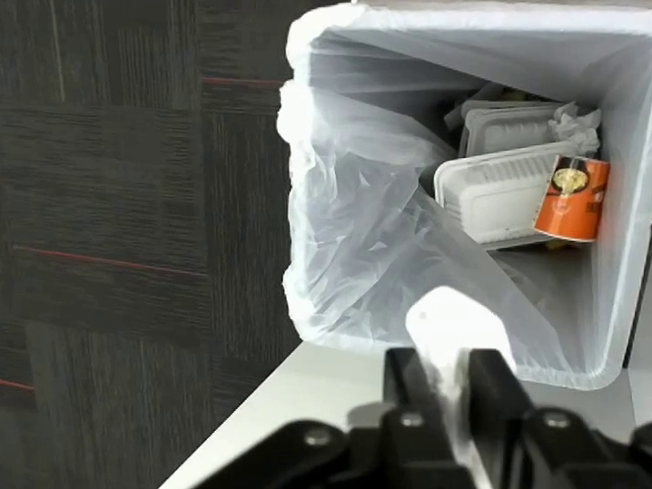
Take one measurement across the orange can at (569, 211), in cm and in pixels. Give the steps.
Actual size ≈ 11.7 cm
Opposite edges: (564, 241), (579, 158)
Apparent size = √((579 - 564)² + (241 - 158)²) = 84 px
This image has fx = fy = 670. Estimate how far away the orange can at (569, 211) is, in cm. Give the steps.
Distance = focal length × actual size / apparent size = 670 × 11.7 / 84 = 93.3 cm
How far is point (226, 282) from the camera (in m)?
1.753
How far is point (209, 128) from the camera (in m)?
1.606
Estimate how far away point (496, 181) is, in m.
1.024
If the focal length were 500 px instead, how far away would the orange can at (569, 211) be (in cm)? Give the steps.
Distance = focal length × actual size / apparent size = 500 × 11.7 / 84 = 69.6 cm
